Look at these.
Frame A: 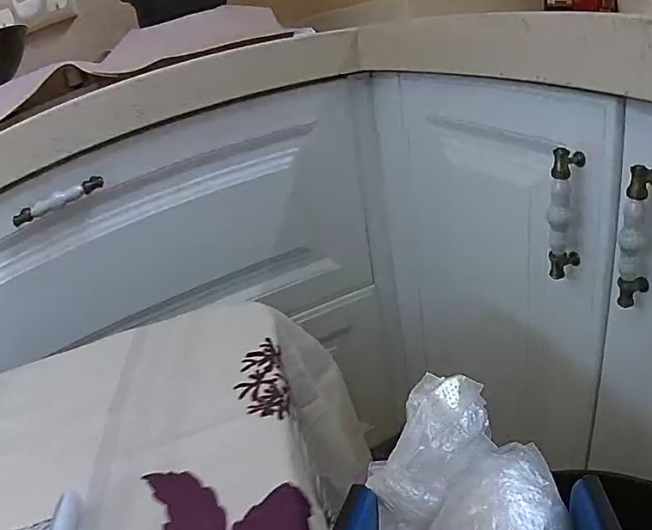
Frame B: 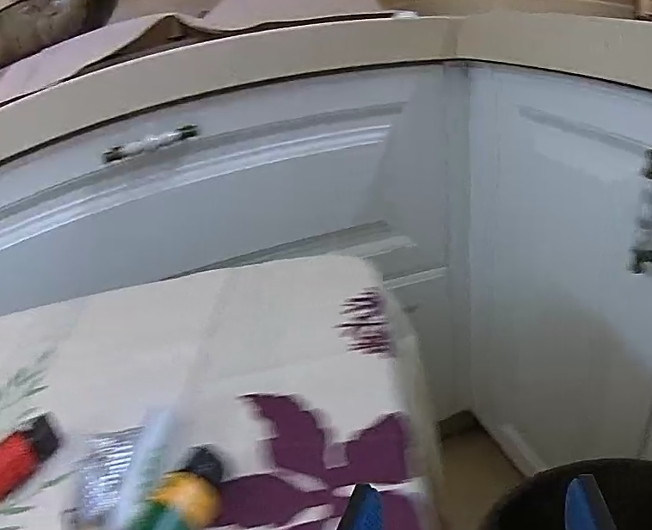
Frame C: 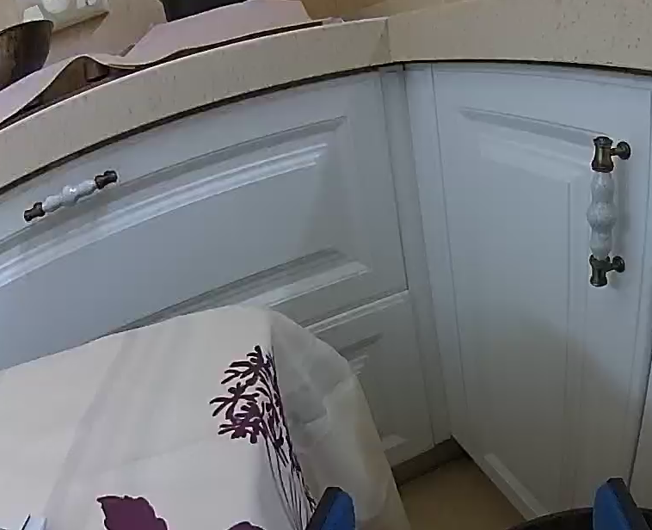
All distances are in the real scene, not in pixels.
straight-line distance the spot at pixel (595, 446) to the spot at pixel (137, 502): 451 millimetres
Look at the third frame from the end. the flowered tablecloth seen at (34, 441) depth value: 289 millimetres
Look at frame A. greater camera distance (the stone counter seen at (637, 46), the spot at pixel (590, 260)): the spot at pixel (590, 260)
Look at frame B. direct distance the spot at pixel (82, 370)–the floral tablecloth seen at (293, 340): 147 millimetres
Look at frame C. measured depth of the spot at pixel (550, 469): 567 millimetres
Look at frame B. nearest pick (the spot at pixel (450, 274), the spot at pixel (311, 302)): the spot at pixel (311, 302)
